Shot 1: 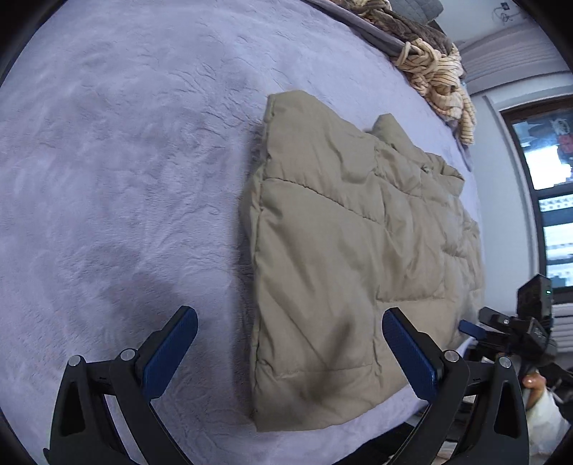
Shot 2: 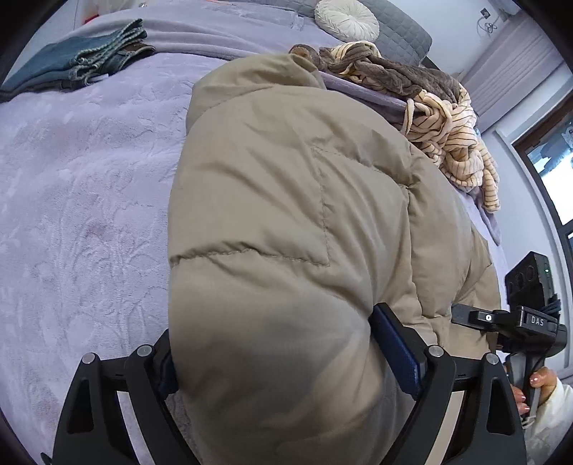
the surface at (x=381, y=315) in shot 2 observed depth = 0.091 m
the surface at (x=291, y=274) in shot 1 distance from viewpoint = 0.137 m
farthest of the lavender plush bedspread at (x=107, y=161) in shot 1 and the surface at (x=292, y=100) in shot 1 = the surface at (x=292, y=100) in shot 1
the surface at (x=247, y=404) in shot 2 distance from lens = 0.063 m
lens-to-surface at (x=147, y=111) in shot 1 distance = 0.134 m
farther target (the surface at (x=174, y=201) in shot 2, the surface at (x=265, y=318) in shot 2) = the surface at (x=174, y=201) in shot 2
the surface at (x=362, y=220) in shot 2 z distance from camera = 0.083 m
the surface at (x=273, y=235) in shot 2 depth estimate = 0.072 m
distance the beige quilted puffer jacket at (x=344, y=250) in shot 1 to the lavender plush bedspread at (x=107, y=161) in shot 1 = 0.195 m
